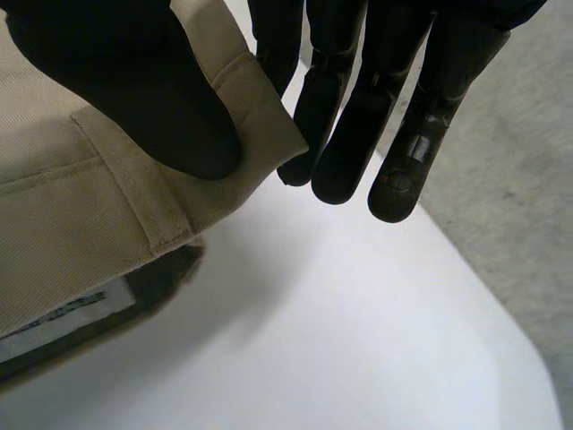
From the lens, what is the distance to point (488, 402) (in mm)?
412

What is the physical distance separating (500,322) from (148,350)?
0.500 meters

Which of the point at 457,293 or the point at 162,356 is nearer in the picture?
the point at 162,356

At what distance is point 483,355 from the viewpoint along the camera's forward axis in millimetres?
451

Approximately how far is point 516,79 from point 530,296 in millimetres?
309

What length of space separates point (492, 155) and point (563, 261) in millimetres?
175

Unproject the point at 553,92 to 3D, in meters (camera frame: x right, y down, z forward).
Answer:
(0.342, -0.151, 0.441)

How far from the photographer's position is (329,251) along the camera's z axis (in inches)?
14.93

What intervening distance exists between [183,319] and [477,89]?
0.476 metres

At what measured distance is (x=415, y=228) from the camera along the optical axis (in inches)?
20.03

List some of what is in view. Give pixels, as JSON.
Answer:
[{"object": "pale label", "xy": [63, 323]}]

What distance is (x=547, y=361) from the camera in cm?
52.8

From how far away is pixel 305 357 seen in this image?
299 millimetres

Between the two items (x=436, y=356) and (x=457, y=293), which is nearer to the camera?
(x=436, y=356)

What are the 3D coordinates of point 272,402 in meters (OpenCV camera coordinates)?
(-0.008, 0.144, 0.264)

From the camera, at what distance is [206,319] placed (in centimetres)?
26.5

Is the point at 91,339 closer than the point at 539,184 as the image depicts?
Yes

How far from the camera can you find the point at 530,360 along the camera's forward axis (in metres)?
0.512
